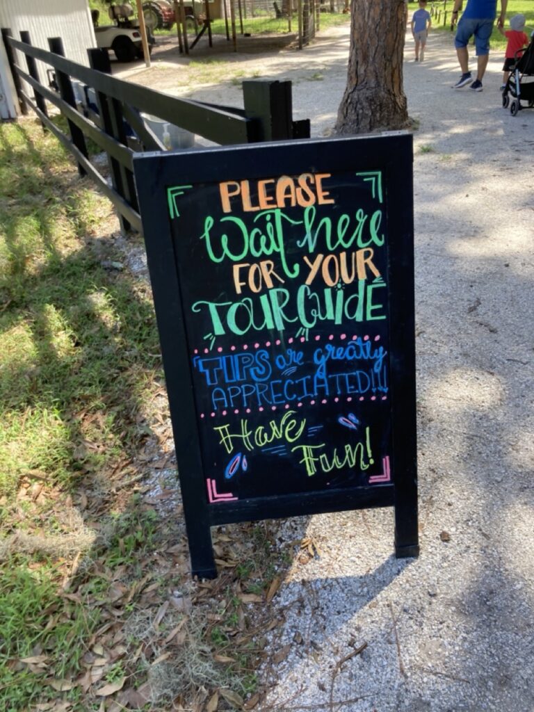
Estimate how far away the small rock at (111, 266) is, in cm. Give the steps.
Opposite edges: (100, 263), (124, 267)
Actual span ≈ 19.5 cm
Span in the image = √((124 − 100)² + (267 − 263)²) = 24 px
Focal length ≈ 670 px
Depth = focal length × actual span / span in the image = 670 × 19.5 / 24 = 544.4 cm
